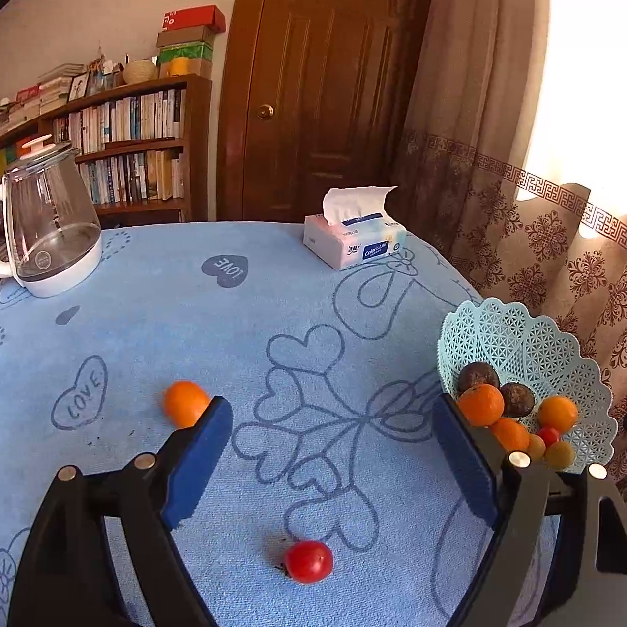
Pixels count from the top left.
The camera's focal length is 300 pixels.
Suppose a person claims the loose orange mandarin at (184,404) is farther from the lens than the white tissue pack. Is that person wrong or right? wrong
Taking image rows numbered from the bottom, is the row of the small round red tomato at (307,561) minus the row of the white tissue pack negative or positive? negative
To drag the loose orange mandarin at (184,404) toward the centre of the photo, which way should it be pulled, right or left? right
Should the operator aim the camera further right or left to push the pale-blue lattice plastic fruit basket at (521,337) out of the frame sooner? left
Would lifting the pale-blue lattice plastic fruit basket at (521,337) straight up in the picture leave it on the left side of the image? no
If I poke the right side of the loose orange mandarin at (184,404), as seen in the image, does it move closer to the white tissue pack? no
